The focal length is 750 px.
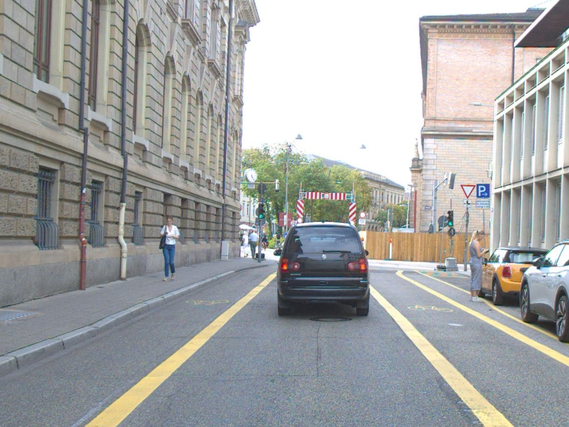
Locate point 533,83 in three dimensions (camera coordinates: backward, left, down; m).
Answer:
(-33.55, -11.23, -5.56)

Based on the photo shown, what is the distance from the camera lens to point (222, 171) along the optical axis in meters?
42.4

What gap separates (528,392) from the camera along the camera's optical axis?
7638 millimetres

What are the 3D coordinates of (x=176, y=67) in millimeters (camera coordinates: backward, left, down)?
(-28724, 4064, -5267)

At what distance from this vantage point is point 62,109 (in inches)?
649

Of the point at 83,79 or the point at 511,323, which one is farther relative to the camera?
the point at 83,79

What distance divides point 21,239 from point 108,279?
5627mm

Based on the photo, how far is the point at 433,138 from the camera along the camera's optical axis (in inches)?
2329

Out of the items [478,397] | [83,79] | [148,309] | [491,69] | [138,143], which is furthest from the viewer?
[491,69]

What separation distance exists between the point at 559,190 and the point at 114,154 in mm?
17972

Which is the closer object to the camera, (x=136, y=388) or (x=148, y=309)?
(x=136, y=388)

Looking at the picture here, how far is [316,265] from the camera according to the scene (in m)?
13.6

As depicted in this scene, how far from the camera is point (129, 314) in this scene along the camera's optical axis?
45.3 feet

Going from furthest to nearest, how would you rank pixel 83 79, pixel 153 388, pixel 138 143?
1. pixel 138 143
2. pixel 83 79
3. pixel 153 388

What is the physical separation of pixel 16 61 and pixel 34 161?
1833 millimetres

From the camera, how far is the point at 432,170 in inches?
2328

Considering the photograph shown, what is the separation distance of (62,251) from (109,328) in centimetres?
422

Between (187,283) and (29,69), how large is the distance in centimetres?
909

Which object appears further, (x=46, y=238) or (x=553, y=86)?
(x=553, y=86)

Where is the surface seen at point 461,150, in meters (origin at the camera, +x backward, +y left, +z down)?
(-58.88, -13.98, -4.77)

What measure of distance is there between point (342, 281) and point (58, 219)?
6682 millimetres

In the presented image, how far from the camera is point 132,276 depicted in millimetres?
22302

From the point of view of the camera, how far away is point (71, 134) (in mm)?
16997
